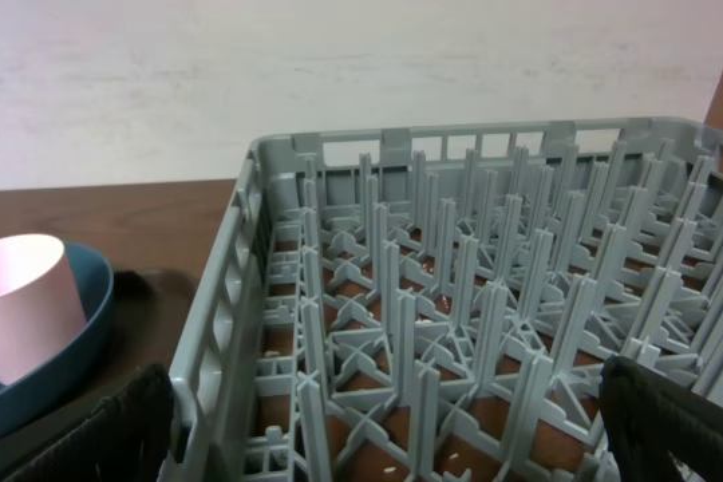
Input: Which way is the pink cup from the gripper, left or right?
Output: left
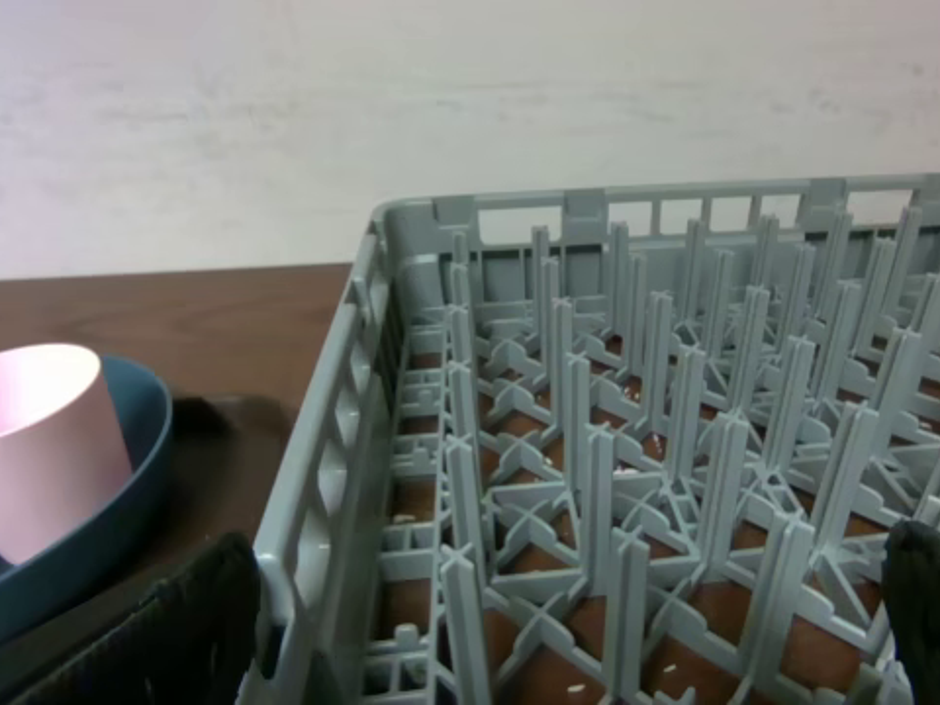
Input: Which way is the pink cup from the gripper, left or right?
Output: left
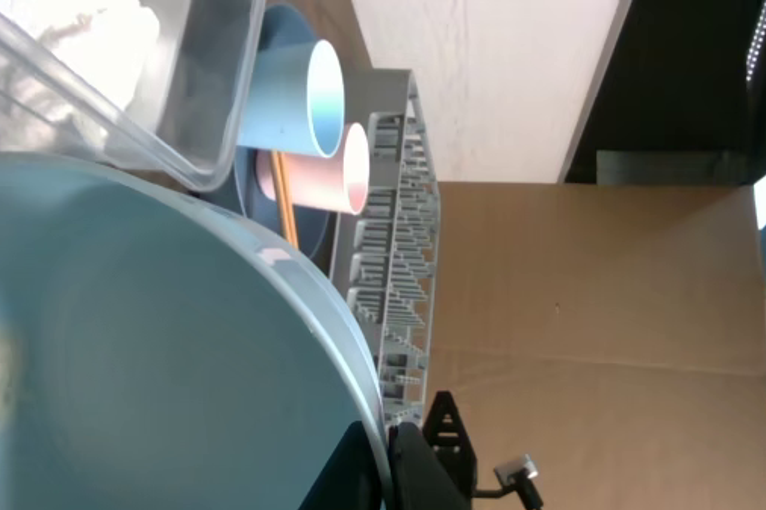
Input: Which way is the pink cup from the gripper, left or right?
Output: left
